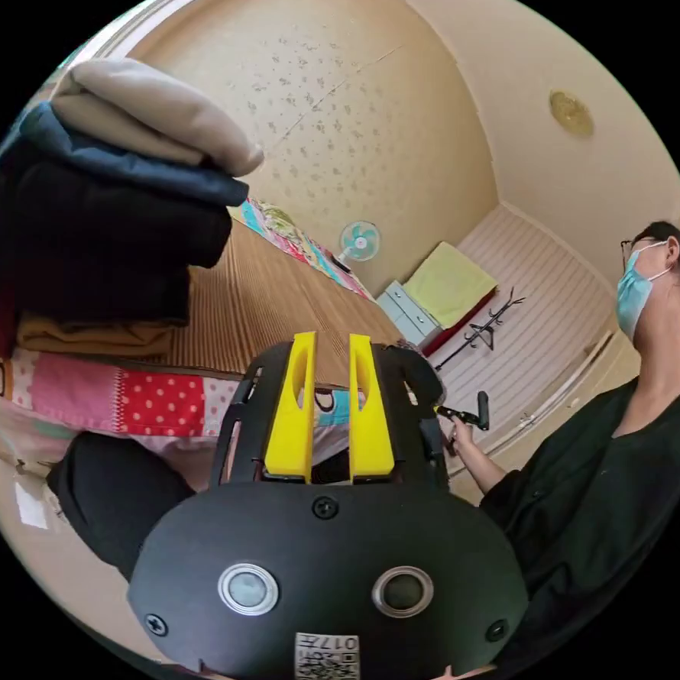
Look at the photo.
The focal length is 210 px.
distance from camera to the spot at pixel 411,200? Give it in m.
Roughly 2.547 m from the viewpoint.

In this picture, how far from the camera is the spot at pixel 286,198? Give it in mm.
Maybe 1934 mm.

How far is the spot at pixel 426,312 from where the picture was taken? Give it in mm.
Roughly 3193 mm.

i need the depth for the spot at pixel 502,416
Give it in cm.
Somewhere near 267.3 cm.

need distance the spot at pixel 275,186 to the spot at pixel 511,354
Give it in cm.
That's roughly 386.3 cm.

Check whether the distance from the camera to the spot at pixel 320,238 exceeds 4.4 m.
No.

